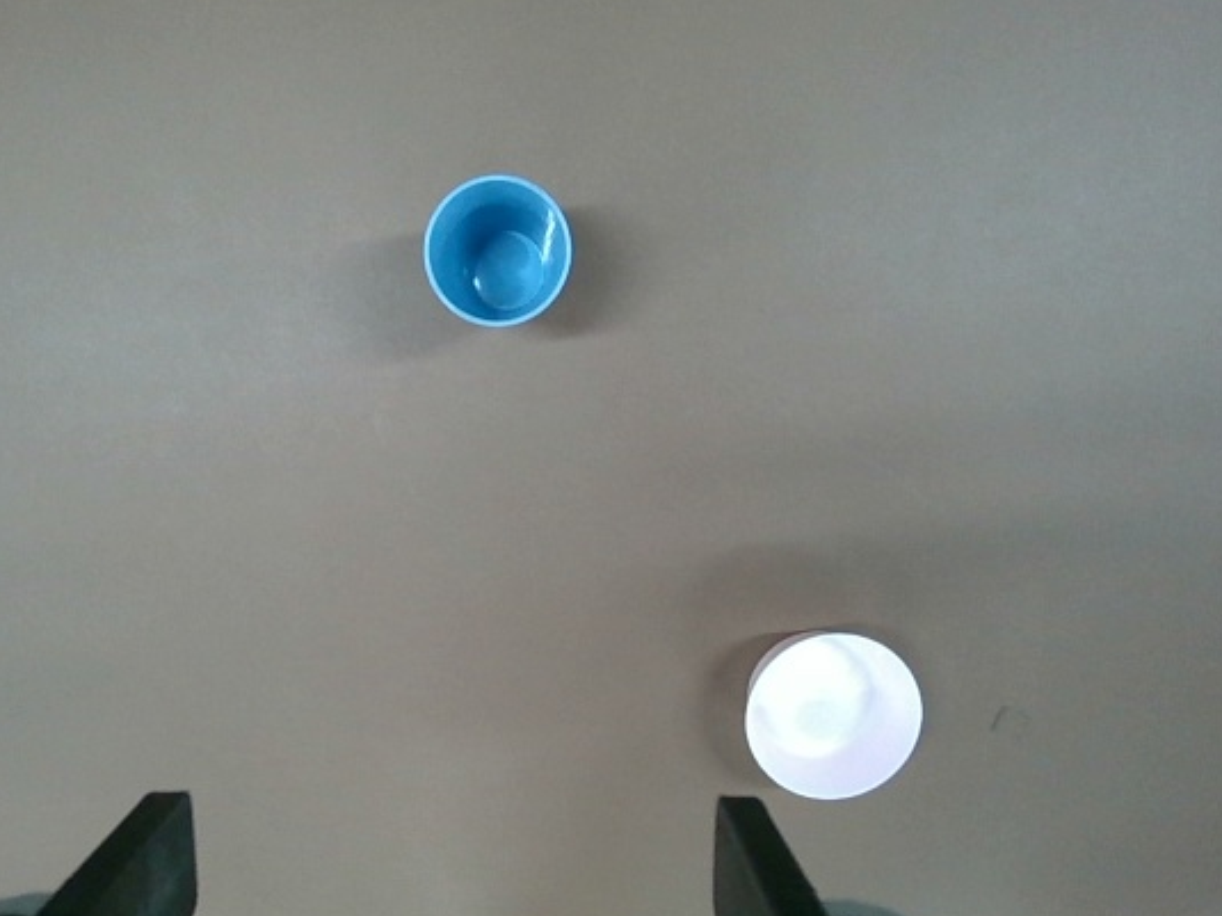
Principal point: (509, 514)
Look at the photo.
Can you work out the 3D position of the cup relative to the camera? Please use x right, y up, z backward and give the numbers in centimeters.
Answer:
(-0.7, 17.5, -59.1)
